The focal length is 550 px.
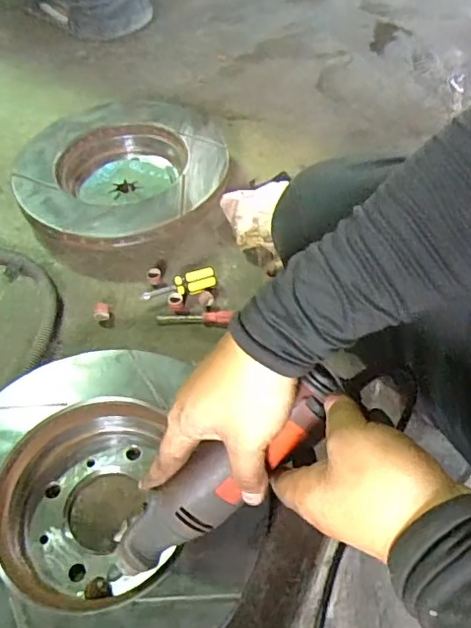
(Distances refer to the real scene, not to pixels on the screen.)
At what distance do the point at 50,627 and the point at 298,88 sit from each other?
766 mm

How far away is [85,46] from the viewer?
0.927m

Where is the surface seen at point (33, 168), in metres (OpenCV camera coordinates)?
(-0.247, -0.178, 0.673)

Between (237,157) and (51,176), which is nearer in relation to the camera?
(51,176)

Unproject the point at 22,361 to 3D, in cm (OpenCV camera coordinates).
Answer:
(-21.0, 4.7, 54.5)

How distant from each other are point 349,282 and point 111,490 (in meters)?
0.286

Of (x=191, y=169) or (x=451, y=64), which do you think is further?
(x=451, y=64)

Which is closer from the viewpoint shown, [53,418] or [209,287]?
[53,418]

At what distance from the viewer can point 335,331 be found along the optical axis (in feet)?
1.011

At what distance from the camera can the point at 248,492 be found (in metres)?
0.342

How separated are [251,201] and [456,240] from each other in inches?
15.83

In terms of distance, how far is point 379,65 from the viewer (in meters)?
0.868

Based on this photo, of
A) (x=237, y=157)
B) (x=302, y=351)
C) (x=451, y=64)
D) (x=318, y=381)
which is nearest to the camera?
(x=302, y=351)

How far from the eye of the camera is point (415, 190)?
28.4cm

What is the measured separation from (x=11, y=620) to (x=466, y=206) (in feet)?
1.239

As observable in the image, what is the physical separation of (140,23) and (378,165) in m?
0.712

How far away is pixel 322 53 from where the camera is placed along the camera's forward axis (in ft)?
2.973

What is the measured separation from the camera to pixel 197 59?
91.0cm

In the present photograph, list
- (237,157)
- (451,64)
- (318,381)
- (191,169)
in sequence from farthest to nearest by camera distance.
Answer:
(451,64)
(237,157)
(191,169)
(318,381)

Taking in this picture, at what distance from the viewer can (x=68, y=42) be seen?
0.938m

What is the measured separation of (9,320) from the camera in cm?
57.3

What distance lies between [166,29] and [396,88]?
41.8cm

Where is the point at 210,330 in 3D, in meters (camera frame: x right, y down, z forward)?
(-0.025, 0.017, 0.560)
